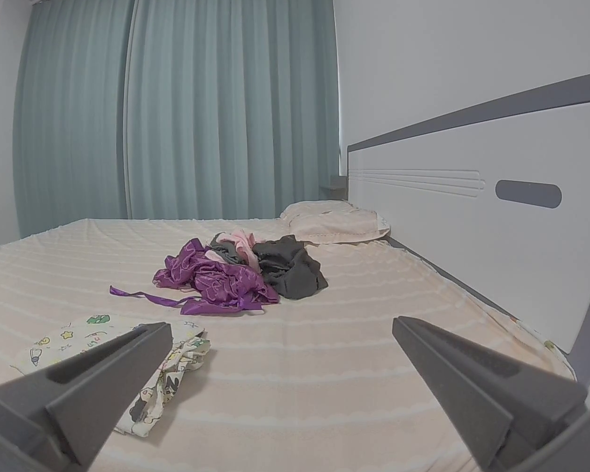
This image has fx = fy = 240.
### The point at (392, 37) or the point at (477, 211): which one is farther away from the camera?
the point at (392, 37)

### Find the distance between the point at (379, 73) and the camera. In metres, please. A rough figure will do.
approximately 0.96 m

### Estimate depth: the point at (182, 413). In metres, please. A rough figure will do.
approximately 0.27 m

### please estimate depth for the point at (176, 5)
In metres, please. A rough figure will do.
approximately 1.34 m

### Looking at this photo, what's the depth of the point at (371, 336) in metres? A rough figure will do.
approximately 0.45 m

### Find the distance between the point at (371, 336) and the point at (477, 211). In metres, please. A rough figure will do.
approximately 0.37 m

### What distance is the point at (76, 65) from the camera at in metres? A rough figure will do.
approximately 1.36 m

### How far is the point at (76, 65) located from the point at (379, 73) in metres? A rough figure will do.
approximately 2.56 m

